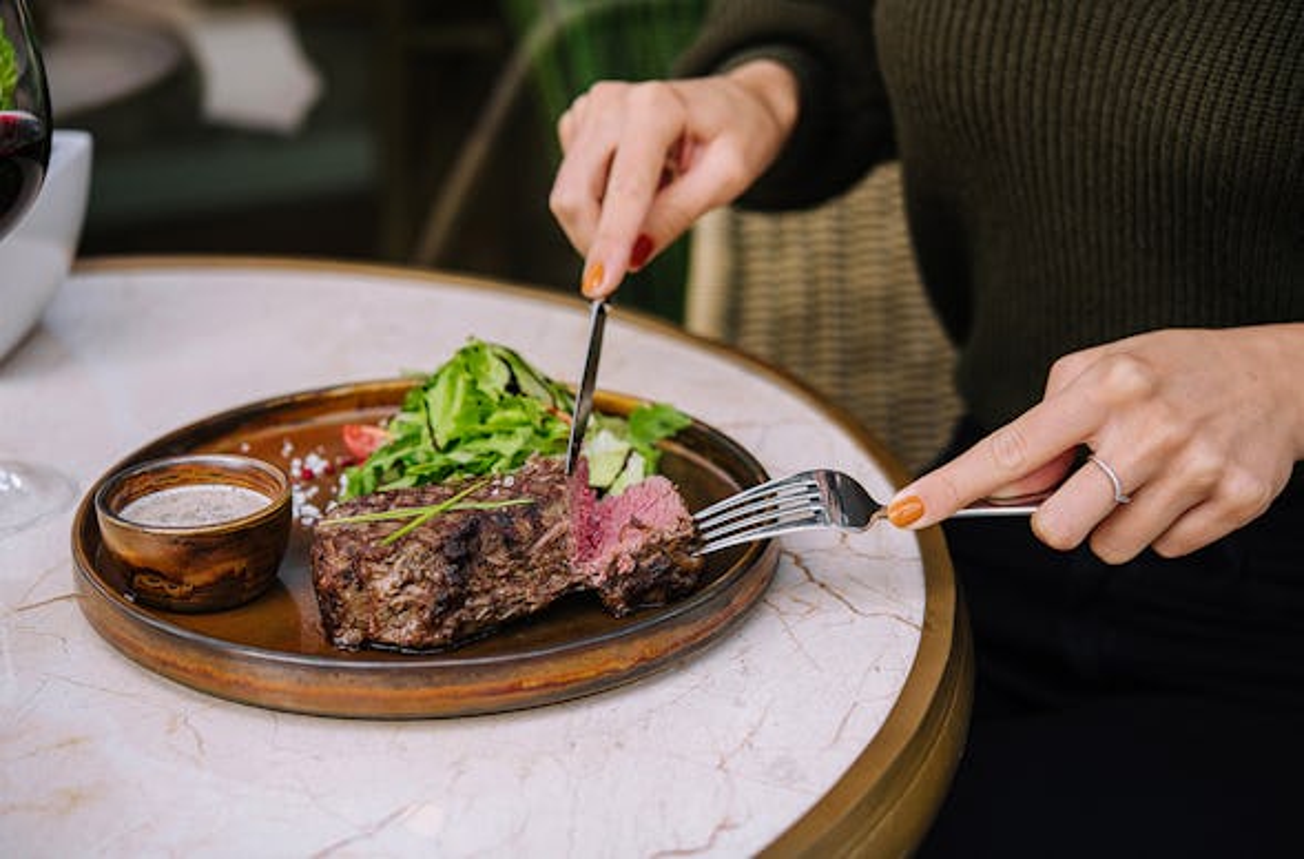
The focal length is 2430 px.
For a two-finger grasp, how wide is the fork @ (818, 510)? Reply in plain English.
I'd say 21 mm.
I need the width of the small ceramic bowl @ (195, 530). Reply in plain English.
67 mm wide.
Estimate how far the fork @ (818, 510) lies from the steak @ (494, 559) in the physical scene. Reply in plain English.
My estimate is 120 mm.
Depth to the steak knife @ (587, 384), please. Reply in plain English.
Maybe 993 mm.
From this vantage point, how far off is the brown glazed dish @ (392, 678)? Reply in plain English.
Roughly 818 mm from the viewpoint.
Tell me the actual length of the brown glazed dish @ (392, 678). Reply in plain English.
Around 239 mm, longest side.
